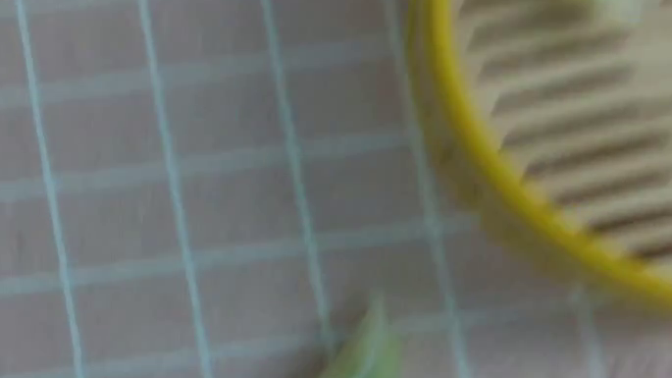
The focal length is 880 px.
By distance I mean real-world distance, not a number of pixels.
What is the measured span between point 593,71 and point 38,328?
24.4 cm

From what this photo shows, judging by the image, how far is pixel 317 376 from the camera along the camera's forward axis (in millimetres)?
353

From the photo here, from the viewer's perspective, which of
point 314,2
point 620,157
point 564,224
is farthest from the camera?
point 314,2

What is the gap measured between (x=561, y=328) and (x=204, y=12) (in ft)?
0.655

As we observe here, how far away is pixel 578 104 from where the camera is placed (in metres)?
0.359

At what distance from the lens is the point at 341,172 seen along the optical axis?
372 millimetres

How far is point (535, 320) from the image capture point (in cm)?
36.0

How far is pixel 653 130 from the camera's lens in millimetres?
358

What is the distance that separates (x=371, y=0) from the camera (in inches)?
15.46

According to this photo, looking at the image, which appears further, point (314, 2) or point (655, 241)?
point (314, 2)

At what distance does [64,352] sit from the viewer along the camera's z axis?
350 millimetres

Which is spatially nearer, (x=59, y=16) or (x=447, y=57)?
(x=447, y=57)

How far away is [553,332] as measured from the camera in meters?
0.360

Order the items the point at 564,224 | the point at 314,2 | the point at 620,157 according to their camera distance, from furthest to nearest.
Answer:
the point at 314,2 → the point at 620,157 → the point at 564,224

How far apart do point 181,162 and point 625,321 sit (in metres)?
0.191

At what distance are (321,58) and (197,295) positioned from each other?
0.374 ft

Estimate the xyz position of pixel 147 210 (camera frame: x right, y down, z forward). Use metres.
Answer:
(-0.078, 0.009, 0.365)

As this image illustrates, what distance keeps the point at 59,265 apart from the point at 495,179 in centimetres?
17.8

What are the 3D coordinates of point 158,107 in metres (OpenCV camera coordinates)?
(-0.075, -0.035, 0.376)

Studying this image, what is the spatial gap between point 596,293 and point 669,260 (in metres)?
0.031

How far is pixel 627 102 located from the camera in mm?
360

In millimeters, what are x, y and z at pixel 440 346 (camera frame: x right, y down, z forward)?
(42, 63, 357)

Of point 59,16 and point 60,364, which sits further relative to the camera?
point 59,16
